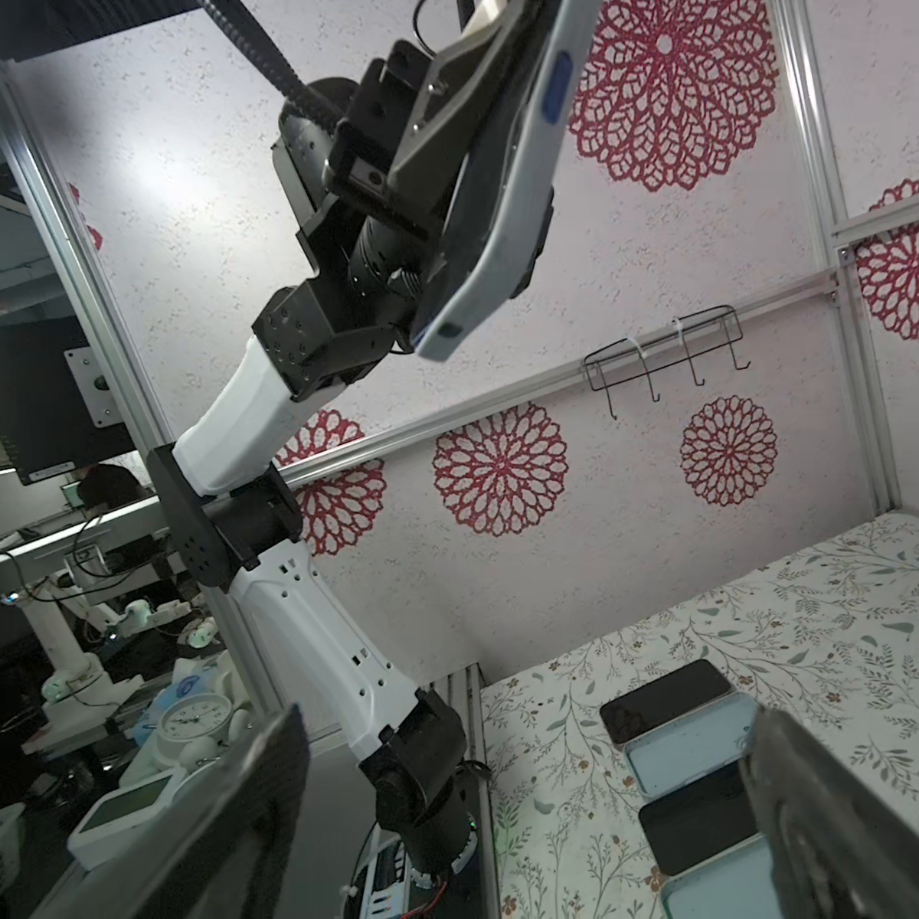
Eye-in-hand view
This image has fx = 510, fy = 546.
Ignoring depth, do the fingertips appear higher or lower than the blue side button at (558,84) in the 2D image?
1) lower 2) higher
1
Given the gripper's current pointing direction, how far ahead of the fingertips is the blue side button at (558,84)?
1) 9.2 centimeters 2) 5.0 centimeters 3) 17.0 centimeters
1
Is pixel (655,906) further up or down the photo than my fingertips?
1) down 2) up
1
